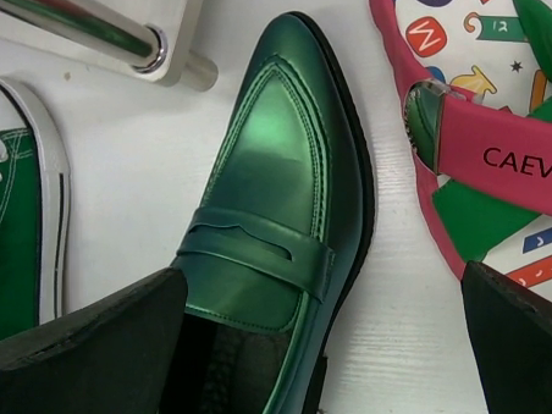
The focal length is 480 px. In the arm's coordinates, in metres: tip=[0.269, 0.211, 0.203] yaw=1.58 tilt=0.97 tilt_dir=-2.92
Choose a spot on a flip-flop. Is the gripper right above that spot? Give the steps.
Flip-flop: pixel (525, 196)
Spot straight below the gripper: (412, 258)
Gap right in the image ≈ 0.066 m
Gap up in the image ≈ 0.031 m
Image right, in the arm's axes = (cos(yaw), sin(yaw)) = (cos(1.58), sin(1.58)) = (-0.009, 1.000)
Image up, in the arm's axes = (-sin(yaw), cos(yaw)) = (-1.000, -0.009)
Move = gap right · image right + gap up · image up = 0.066 · (-0.009, 1.000) + 0.031 · (-1.000, -0.009) = (-0.032, 0.066) m
Goal = tip + move = (0.269, 0.211) + (-0.032, 0.066) = (0.237, 0.277) m
Length of the move = √((-0.032)² + 0.066²) = 0.073 m
Lined up (within 0.02 m)? 0.073 ≥ 0.02, so no
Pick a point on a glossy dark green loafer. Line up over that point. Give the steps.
Glossy dark green loafer: pixel (270, 257)
Spot straight below the gripper: (412, 258)
Gap right in the image ≈ -0.066 m
Gap up in the image ≈ 0.004 m
Image right, in the arm's axes = (cos(yaw), sin(yaw)) = (cos(1.58), sin(1.58)) = (-0.009, 1.000)
Image up, in the arm's axes = (-sin(yaw), cos(yaw)) = (-1.000, -0.009)
Move = gap right · image right + gap up · image up = -0.066 · (-0.009, 1.000) + 0.004 · (-1.000, -0.009) = (-0.003, -0.066) m
Goal = tip + move = (0.269, 0.211) + (-0.003, -0.066) = (0.266, 0.145) m
Length of the move = √((-0.003)² + (-0.066)²) = 0.066 m
Lined up already (within 0.02 m)? 0.066 ≥ 0.02, so no
